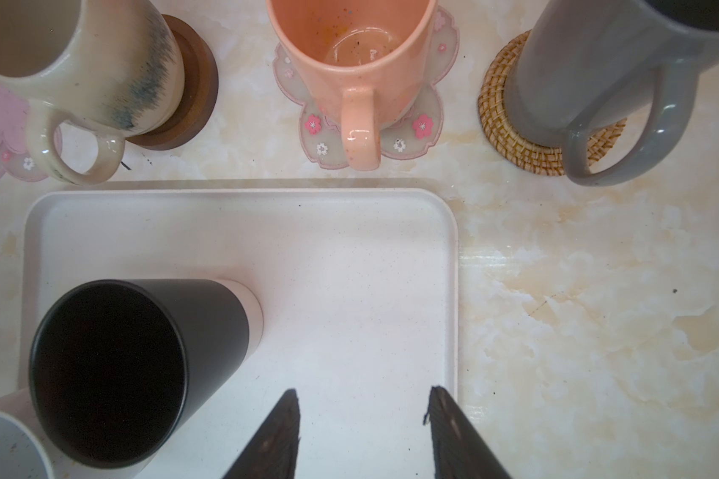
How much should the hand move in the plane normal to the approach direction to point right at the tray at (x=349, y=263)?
8mm left; 31mm down
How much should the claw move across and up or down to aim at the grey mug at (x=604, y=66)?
113mm right; 97mm up
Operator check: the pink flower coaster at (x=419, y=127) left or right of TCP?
right
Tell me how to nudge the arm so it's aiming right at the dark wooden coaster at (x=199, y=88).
136mm left; 89mm up
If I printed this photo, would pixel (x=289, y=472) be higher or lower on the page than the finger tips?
lower
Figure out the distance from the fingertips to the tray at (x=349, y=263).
142mm
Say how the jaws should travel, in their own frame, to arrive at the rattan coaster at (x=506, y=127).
113mm right; 63mm up; 170mm forward
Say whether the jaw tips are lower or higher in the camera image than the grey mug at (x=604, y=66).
lower
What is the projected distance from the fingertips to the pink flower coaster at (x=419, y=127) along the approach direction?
182mm
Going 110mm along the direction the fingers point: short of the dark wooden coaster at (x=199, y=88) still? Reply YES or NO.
YES
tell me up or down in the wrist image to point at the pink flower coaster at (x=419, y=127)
up
